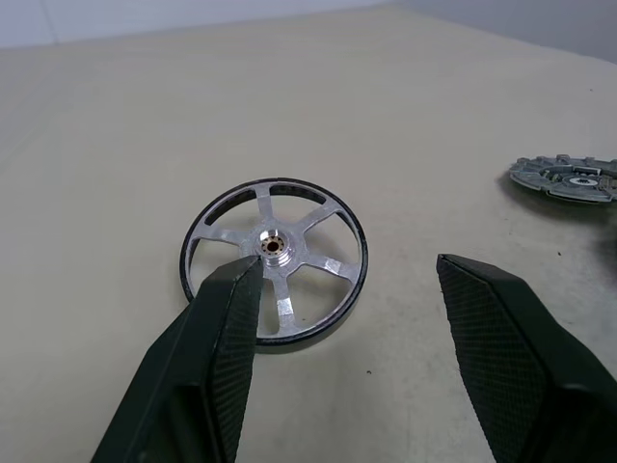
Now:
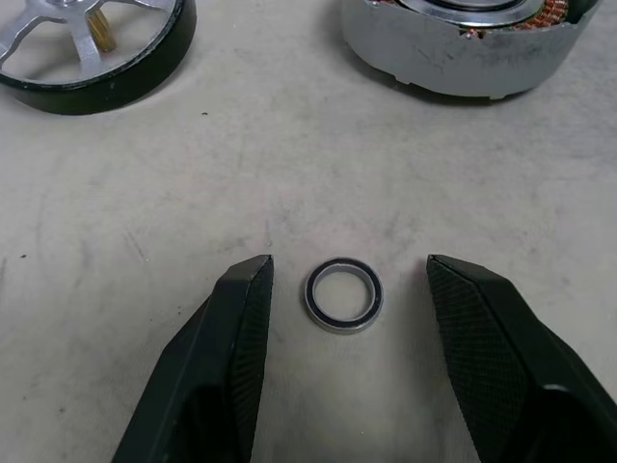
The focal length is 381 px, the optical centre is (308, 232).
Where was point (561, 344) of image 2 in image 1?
on the gripper
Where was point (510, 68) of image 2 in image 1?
out of view
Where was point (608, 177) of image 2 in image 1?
out of view
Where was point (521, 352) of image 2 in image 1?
on the gripper
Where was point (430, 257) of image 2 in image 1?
on the gripper
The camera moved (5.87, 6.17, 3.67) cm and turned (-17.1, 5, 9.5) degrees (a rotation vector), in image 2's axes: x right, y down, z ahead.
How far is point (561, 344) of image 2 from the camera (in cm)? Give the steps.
Same point in image 1: it moves with the camera, so can't triangulate
Depth ≈ 6.2 cm
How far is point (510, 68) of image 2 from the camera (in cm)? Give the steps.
Same point in image 1: out of view, so can't triangulate
Depth ≈ 11.9 cm
